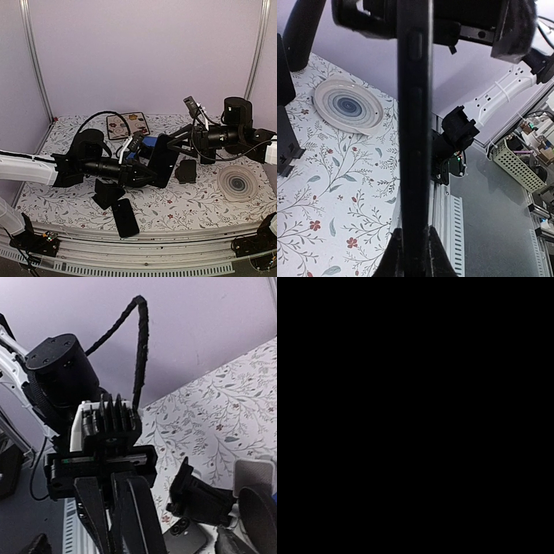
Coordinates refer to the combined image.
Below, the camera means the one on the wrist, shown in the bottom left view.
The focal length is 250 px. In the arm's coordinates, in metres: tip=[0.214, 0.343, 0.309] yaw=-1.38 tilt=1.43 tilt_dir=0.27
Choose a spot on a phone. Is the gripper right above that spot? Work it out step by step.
Phone: at (185, 542)
Going straight down, the gripper lands at: (133, 545)
Offset right in the picture ≈ -0.046 m (measured parallel to the ground, though from here the point appears right of the landing spot)
Offset up in the picture ≈ 0.138 m
Picture right, in the arm's axes = (cos(yaw), sin(yaw)) = (cos(-1.38), sin(-1.38)) = (0.190, -0.982)
Picture up, in the arm's axes = (-sin(yaw), cos(yaw)) = (0.982, 0.190)
Move = offset right × picture right + offset up × picture up = -0.046 × (0.190, -0.982) + 0.138 × (0.982, 0.190) = (0.127, 0.071) m
New position = tip + move = (0.214, 0.343) + (0.127, 0.071) = (0.341, 0.414) m
Length of the move = √(0.127² + 0.071²) = 0.145 m
Lined up (within 0.02 m)? 0.145 ≥ 0.02, so no
